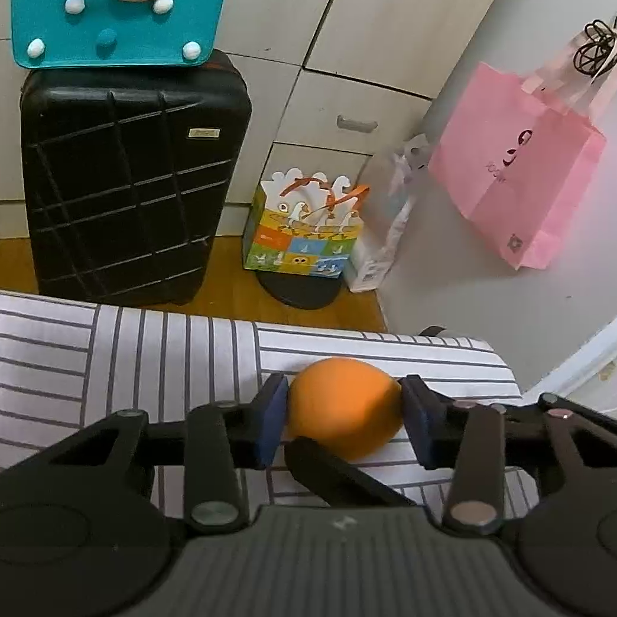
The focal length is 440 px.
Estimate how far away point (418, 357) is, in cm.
22.4
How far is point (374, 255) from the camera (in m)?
1.083
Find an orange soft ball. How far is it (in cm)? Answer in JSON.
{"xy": [344, 414], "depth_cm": 14.1}
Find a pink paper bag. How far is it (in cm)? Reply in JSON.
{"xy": [520, 166], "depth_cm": 67.4}
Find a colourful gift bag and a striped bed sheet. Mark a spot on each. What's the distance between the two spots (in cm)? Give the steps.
Colourful gift bag: at (304, 230), depth ≈ 100.2 cm
Striped bed sheet: at (12, 355), depth ≈ 13.5 cm
Difference across the image ≈ 15.3 cm
Depth difference = 100.2 − 13.5 = 86.7 cm
Total distance = √(difference across the image² + depth difference²) = √(15.3² + 86.7²) = 88.0 cm
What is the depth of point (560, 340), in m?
0.675
